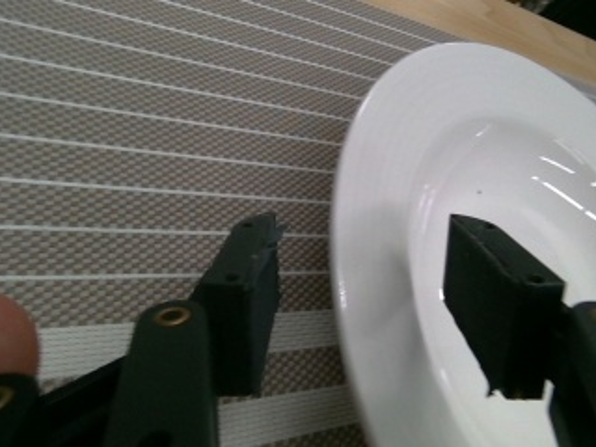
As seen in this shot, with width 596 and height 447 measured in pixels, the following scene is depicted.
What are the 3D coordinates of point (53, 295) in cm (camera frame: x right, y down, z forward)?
(-5.9, 1.7, 10.2)

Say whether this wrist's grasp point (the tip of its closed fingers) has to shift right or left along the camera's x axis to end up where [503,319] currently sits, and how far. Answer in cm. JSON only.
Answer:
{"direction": "right", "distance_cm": 1.8}

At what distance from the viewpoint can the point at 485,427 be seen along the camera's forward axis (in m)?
0.116

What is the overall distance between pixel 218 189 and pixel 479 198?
106mm

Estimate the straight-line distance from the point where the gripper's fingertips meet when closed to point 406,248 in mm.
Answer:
15

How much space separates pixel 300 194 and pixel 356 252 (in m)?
0.055

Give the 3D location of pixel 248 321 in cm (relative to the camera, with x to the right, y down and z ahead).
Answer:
(-0.8, 1.7, 6.9)

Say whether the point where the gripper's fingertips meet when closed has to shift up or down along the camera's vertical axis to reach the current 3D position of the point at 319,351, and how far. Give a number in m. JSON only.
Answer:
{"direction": "down", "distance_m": 0.031}

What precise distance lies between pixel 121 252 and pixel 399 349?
7.6cm

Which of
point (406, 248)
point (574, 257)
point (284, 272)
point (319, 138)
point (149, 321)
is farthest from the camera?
point (574, 257)

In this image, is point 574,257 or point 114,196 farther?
point 574,257

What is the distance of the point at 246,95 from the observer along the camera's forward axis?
14.9 centimetres

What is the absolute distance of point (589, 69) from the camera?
293 millimetres

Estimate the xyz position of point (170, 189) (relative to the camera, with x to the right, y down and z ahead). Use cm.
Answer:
(-3.8, -1.0, 12.4)

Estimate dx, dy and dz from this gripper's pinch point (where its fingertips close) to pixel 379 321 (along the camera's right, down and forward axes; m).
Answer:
(0.000, 0.014, -0.026)

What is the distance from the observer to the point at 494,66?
15.9 centimetres

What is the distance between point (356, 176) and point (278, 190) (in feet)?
0.153

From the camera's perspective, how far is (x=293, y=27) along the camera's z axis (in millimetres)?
173

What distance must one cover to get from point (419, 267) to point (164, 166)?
0.285ft

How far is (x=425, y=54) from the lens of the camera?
132 millimetres

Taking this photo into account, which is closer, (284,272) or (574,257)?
(284,272)

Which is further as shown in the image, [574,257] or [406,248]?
[574,257]

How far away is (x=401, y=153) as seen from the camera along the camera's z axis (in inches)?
4.30

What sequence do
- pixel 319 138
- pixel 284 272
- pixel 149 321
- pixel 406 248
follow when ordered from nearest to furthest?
1. pixel 149 321
2. pixel 406 248
3. pixel 284 272
4. pixel 319 138

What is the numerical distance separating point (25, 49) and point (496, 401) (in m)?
0.179

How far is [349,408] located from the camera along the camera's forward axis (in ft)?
0.393

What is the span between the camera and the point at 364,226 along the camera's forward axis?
94mm
